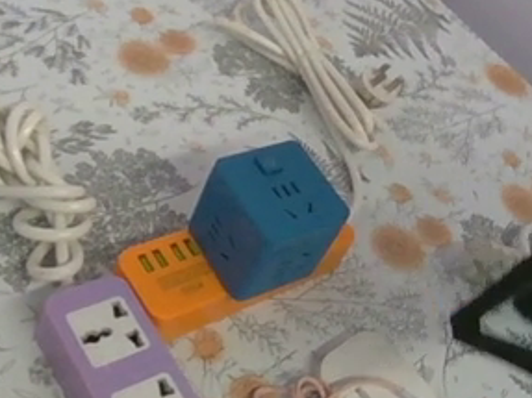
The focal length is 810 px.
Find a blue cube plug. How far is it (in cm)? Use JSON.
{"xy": [271, 213], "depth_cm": 42.1}
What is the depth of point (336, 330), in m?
0.502
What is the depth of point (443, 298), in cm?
55.0
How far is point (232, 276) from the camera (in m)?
0.447
